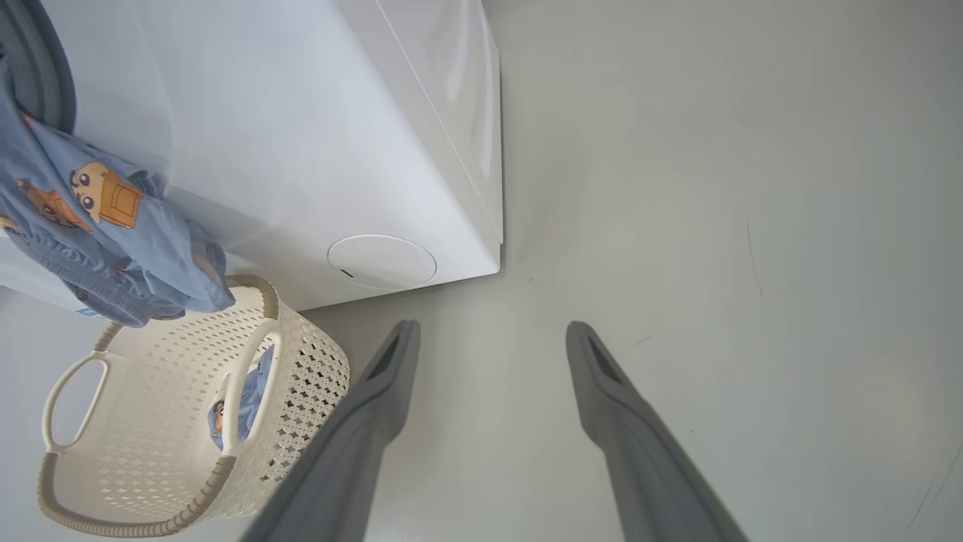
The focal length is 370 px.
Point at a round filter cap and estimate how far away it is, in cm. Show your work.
Position in the image: (381, 261)
Edges: (325, 257), (436, 268)
Size in pixels = sqrt((436 - 325)^2 + (268 - 257)^2) = 112 px
Actual size: about 10.8 cm
Distance from the camera = focal length * actual size / size in pixels = 370 * 10.8 / 112 = 35.7 cm
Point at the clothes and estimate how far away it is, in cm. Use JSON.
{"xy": [98, 226], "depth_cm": 25.9}
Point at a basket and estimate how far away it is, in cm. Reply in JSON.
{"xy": [301, 392], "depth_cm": 32.8}
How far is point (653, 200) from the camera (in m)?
0.38
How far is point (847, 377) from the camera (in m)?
0.26
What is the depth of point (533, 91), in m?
0.54
